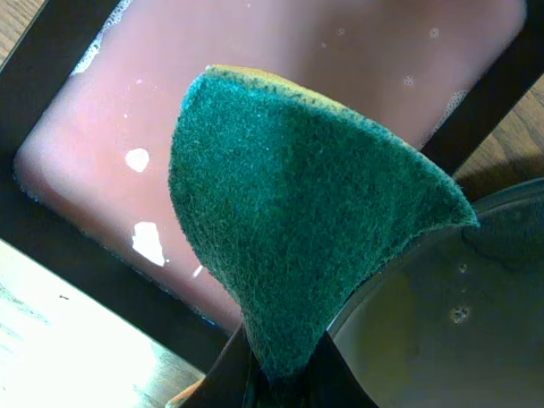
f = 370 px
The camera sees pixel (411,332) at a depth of 0.233 meters.
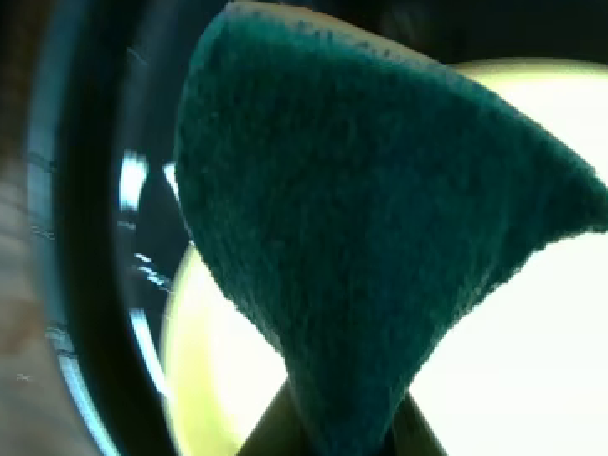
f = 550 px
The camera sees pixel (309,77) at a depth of 0.077 meters.
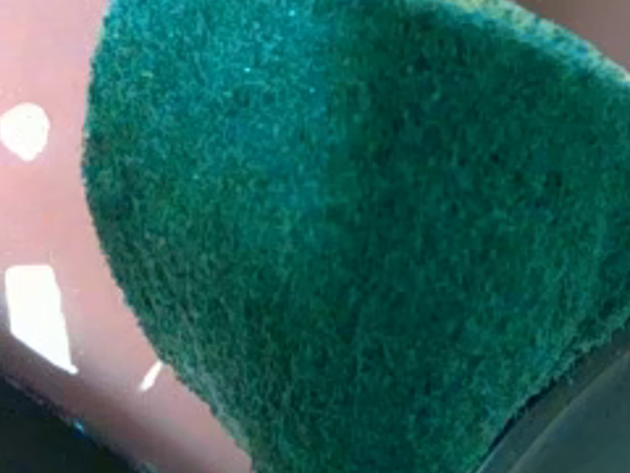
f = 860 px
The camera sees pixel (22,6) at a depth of 0.199 meters.
